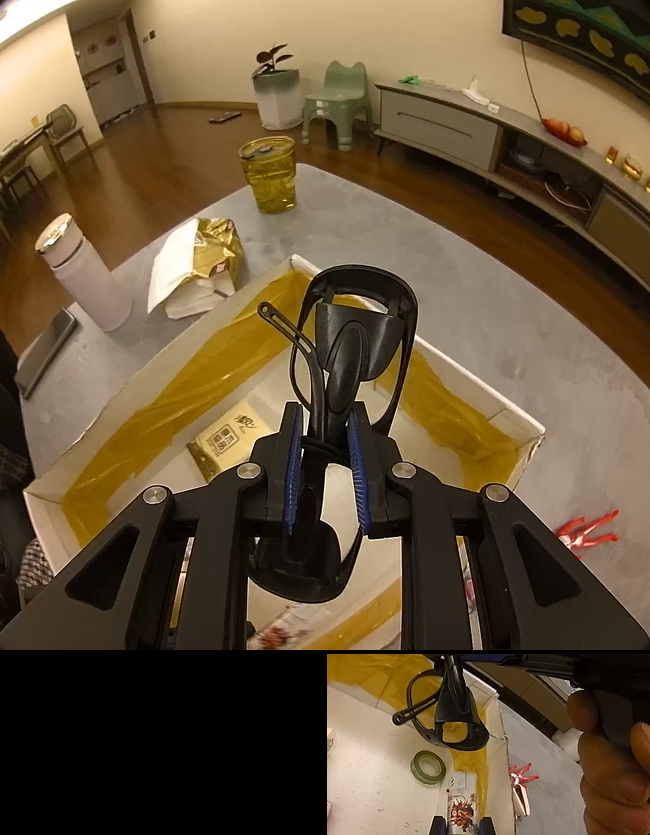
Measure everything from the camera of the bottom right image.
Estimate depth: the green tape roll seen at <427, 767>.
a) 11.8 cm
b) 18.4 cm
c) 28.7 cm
c

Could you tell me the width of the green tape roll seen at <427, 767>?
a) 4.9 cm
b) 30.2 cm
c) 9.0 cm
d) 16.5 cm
a

